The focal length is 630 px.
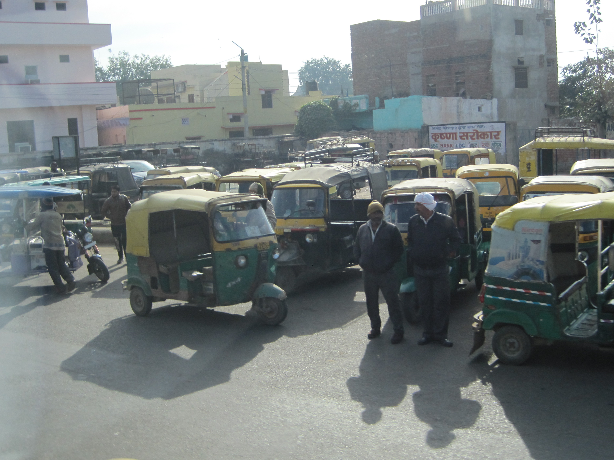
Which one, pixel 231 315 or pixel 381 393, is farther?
pixel 231 315

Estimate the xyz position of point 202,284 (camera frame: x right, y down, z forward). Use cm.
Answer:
(-149, 77, 902)

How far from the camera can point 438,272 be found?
7.57 m

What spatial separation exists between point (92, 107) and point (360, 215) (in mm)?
34192

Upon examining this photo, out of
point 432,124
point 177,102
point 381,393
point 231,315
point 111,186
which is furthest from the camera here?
point 177,102

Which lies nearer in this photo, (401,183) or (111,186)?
(401,183)

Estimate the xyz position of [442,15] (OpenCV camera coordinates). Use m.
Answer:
(9.98, -15.80, 46.01)

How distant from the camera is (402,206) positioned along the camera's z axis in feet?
31.6

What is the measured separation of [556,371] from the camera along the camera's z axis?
6615 mm

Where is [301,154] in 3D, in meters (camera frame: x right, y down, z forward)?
(-0.34, -4.35, 36.14)

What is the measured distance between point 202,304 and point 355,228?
11.5 ft

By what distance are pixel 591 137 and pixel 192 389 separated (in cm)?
1594

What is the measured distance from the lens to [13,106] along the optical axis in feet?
117

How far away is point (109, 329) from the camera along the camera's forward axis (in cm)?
924

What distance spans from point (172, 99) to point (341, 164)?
51412mm

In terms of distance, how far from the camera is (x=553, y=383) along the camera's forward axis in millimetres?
6302

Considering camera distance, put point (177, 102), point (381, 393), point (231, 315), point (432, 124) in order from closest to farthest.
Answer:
point (381, 393), point (231, 315), point (432, 124), point (177, 102)

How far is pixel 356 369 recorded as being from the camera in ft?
23.2

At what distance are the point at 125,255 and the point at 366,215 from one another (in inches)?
194

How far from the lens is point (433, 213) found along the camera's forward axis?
301 inches

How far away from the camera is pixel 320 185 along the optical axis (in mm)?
11381

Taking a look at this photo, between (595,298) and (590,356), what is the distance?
42.6 inches
